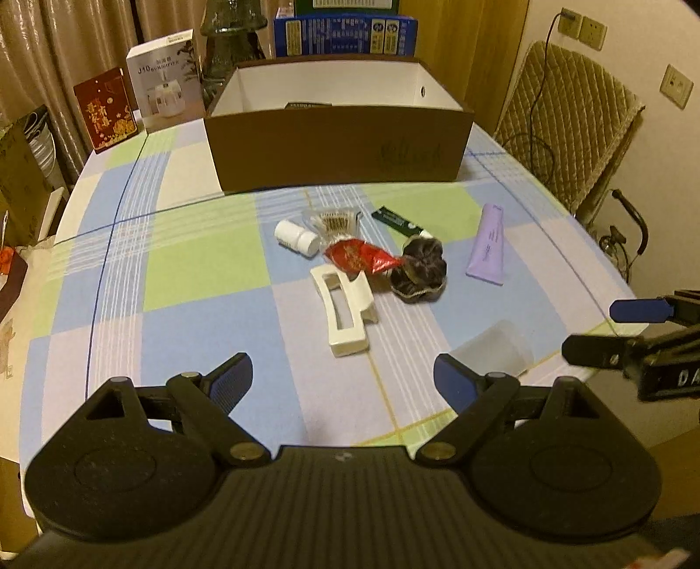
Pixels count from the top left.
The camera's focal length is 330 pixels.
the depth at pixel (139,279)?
326mm.
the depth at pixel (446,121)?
360mm.
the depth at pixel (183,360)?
270mm.
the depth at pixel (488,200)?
426mm.
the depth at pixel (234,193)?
423mm.
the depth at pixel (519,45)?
771mm.
